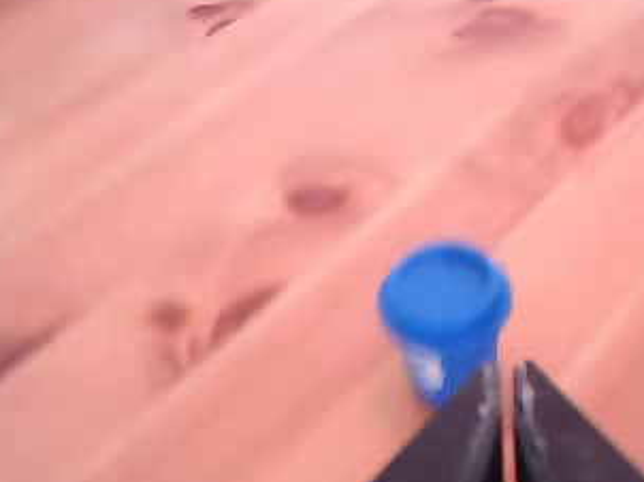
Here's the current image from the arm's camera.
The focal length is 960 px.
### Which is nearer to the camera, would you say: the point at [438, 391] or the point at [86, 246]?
the point at [438, 391]

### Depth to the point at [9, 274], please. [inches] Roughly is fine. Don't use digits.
fourteen inches

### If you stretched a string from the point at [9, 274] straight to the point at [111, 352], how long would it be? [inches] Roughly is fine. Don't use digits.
two inches

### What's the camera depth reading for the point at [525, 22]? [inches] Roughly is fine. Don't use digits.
sixteen inches

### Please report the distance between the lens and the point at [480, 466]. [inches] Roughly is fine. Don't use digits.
four inches

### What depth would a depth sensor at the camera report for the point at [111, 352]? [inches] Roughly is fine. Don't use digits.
twelve inches

